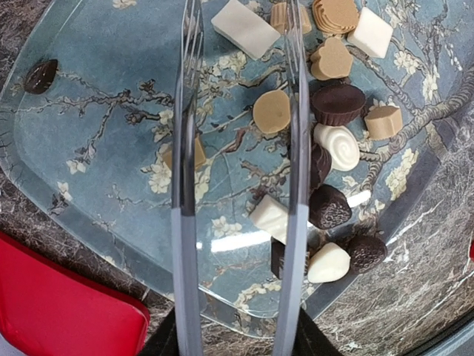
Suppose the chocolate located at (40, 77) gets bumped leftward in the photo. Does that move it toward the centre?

No.

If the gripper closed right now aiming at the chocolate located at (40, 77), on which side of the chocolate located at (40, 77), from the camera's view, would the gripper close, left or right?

Right.

